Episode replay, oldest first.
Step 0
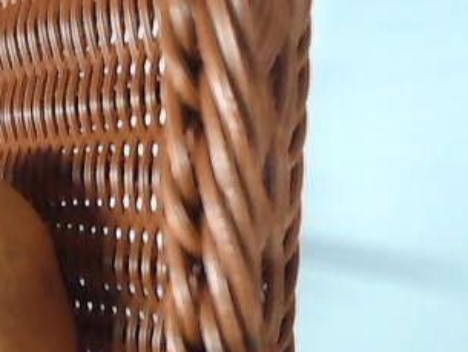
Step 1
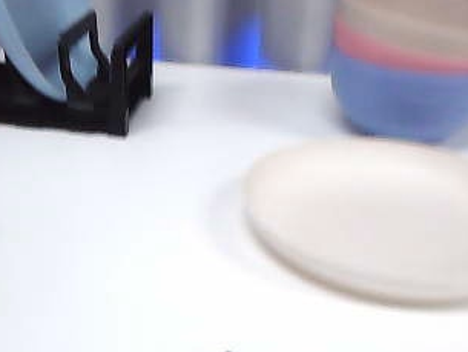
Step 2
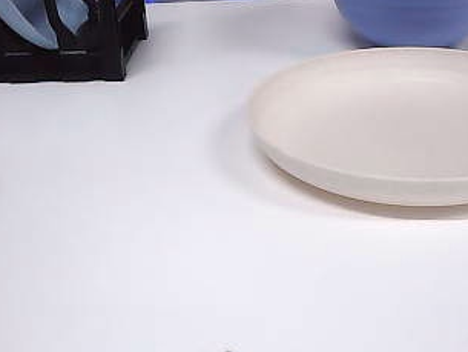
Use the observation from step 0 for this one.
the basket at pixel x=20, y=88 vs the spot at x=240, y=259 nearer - the spot at x=240, y=259
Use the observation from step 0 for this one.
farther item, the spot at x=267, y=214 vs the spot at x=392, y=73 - the spot at x=392, y=73
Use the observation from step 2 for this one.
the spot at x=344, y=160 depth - 43 centimeters
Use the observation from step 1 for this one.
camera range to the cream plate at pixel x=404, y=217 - 48 centimeters
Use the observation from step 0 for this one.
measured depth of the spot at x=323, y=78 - 35 centimeters
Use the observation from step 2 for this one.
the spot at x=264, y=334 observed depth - 30 centimeters
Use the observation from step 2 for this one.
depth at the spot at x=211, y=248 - 36 centimeters
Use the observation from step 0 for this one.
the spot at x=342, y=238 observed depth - 32 centimeters
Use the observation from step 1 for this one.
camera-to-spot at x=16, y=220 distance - 45 centimeters
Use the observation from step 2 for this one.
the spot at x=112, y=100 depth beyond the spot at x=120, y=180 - 11 centimeters
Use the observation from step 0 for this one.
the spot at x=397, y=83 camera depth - 32 centimeters
